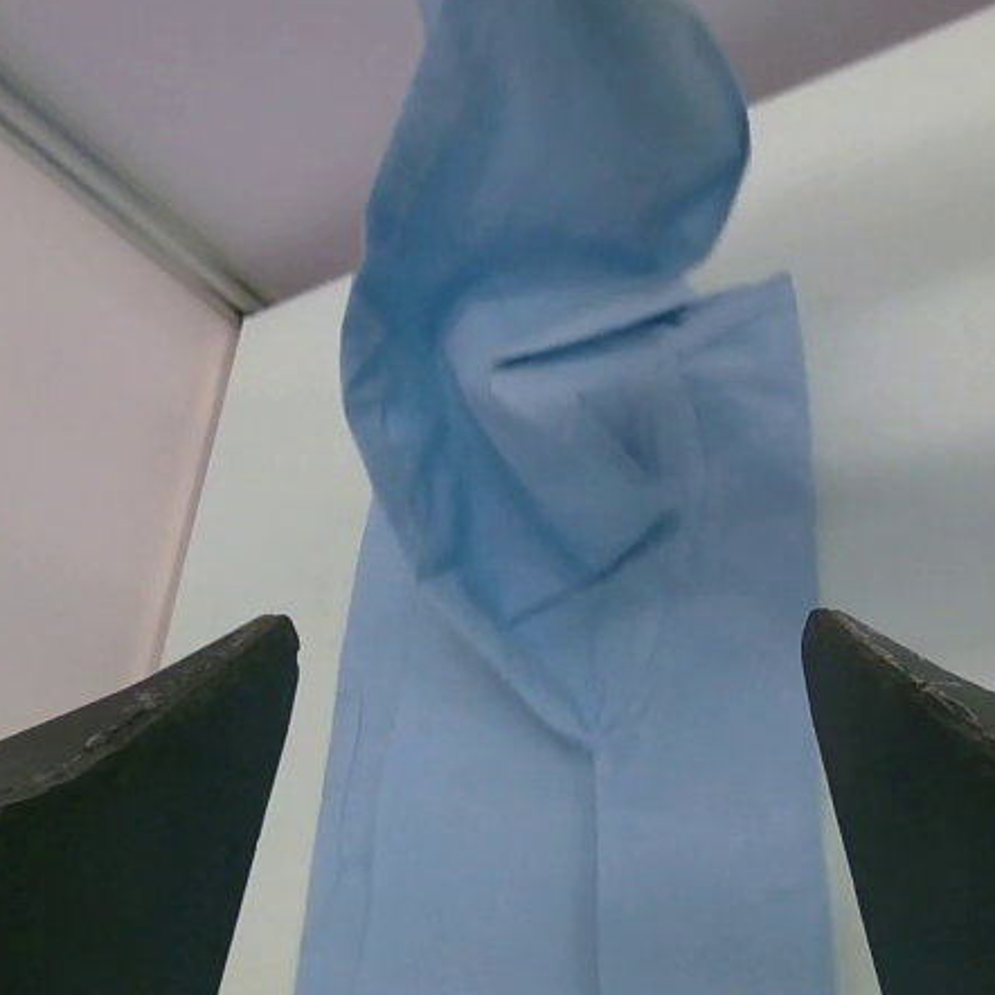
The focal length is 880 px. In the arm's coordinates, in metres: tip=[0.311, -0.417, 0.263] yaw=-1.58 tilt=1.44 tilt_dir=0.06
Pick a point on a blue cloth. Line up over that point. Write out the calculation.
Blue cloth: at (572, 847)
Where the gripper would land: (852, 842)
Offset right in the picture: about -0.114 m
Offset up in the picture: about 0.008 m
Picture right, in the arm's axes = (cos(yaw), sin(yaw)) = (cos(-1.58), sin(-1.58)) = (-0.009, -1.000)
Picture up, in the arm's axes = (-sin(yaw), cos(yaw)) = (1.000, -0.009)
Move = offset right * picture right + offset up * picture up = -0.114 * (-0.009, -1.000) + 0.008 * (1.000, -0.009) = (0.009, 0.114) m
Target = tip + move = (0.311, -0.417) + (0.009, 0.114) = (0.320, -0.303) m
Length of the move = sqrt(0.009^2 + 0.114^2) = 0.114 m
Lined up already (within 0.02 m)? 0.114 >= 0.02, so no
